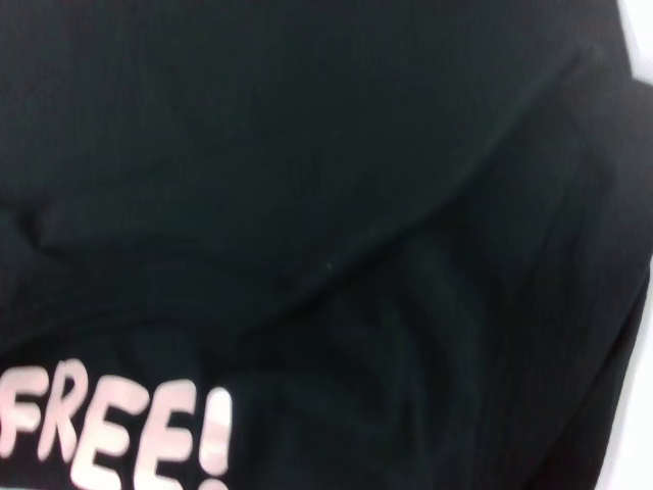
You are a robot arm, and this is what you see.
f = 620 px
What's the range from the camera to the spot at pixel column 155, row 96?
0.345 m
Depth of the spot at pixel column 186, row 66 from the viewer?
0.340 m
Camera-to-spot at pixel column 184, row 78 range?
0.340 m
